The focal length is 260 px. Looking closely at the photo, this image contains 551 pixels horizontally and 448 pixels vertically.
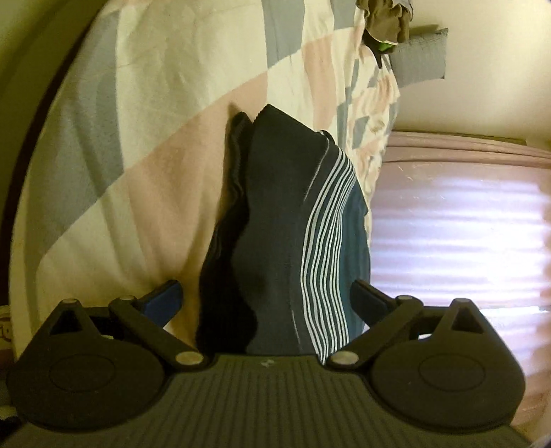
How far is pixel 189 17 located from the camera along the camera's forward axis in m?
0.114

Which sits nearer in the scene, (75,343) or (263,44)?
(75,343)

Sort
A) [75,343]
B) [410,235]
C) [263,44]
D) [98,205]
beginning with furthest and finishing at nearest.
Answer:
[410,235], [263,44], [98,205], [75,343]

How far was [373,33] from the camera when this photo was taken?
532 mm

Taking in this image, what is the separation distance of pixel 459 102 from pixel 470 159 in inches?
22.30

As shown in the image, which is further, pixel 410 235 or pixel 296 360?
pixel 410 235

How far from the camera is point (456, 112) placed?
158.2 centimetres

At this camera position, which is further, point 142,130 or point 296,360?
point 142,130

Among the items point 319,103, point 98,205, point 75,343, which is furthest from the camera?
point 319,103

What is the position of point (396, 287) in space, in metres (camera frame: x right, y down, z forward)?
(0.936, 0.488, 1.852)

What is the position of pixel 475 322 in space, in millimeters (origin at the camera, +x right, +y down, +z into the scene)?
(72, 36, 70)

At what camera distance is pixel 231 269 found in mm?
143

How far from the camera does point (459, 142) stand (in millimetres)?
1818

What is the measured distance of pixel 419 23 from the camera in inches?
36.34

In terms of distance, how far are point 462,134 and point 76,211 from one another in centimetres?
261.0

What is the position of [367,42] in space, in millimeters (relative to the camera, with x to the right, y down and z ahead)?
(267, -520, 590)

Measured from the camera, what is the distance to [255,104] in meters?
0.165

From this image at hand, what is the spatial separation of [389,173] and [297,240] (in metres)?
2.142

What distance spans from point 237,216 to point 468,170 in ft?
7.786

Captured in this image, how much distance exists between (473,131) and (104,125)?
257.1 cm

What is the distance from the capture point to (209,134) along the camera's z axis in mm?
135

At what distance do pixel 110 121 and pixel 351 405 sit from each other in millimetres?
133

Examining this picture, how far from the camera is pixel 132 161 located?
105 mm
